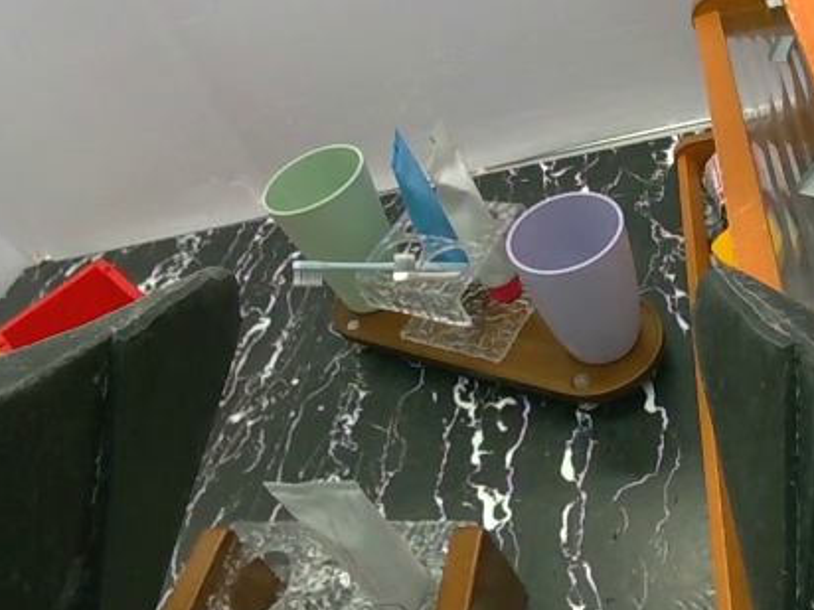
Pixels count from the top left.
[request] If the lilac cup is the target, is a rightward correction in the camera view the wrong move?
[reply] no
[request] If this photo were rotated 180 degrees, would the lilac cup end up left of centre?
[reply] yes
